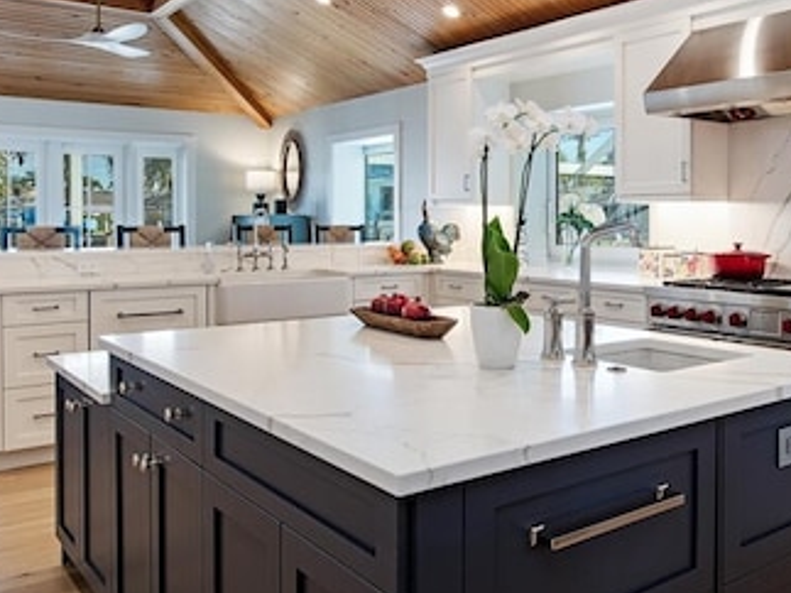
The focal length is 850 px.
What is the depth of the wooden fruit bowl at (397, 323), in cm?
245.3
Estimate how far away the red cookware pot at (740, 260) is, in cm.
416.0
